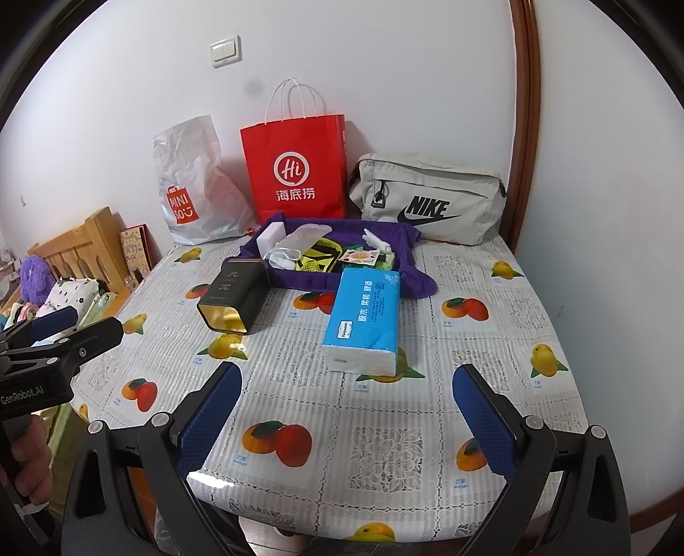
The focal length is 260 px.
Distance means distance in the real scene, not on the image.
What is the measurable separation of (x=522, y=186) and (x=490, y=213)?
0.695ft

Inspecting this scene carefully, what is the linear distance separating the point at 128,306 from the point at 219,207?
325 mm

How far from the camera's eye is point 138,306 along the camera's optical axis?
0.446m

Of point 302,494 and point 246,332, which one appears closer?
point 302,494

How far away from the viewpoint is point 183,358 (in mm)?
348

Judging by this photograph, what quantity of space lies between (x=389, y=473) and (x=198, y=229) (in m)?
0.646

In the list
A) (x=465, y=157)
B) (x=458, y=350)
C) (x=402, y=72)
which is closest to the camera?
(x=458, y=350)

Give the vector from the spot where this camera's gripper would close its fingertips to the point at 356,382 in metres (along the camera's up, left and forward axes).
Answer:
(-0.079, -0.010, 0.190)

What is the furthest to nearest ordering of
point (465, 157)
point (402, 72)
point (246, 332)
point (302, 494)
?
point (465, 157) > point (402, 72) > point (246, 332) > point (302, 494)

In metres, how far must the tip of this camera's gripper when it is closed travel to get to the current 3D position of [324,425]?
0.192

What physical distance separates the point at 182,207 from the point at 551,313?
37.73 inches

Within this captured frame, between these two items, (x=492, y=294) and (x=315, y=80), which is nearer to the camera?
(x=492, y=294)

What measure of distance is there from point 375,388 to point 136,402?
1.193 feet

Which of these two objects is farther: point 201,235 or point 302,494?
point 201,235

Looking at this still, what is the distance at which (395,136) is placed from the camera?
23.46 inches

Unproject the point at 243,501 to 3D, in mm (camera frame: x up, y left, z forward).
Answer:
(-228, 113, 199)

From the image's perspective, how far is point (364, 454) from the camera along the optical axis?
0.246m

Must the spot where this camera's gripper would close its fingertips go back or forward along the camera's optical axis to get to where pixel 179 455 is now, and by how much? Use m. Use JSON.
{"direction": "back", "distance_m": 0.074}

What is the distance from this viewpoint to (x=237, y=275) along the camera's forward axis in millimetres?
404

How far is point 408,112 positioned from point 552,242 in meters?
0.496

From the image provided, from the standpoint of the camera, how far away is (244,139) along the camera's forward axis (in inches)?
20.02

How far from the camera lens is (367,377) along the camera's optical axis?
325 mm

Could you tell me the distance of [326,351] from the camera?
0.309 m

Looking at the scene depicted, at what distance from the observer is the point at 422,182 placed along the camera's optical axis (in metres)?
0.528

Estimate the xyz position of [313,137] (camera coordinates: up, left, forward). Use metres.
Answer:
(0.336, 0.075, 0.506)

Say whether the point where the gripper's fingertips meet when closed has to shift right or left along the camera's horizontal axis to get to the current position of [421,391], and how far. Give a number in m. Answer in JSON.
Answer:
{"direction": "right", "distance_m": 0.091}

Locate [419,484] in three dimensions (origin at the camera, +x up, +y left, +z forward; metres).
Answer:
(-0.202, -0.075, 0.213)
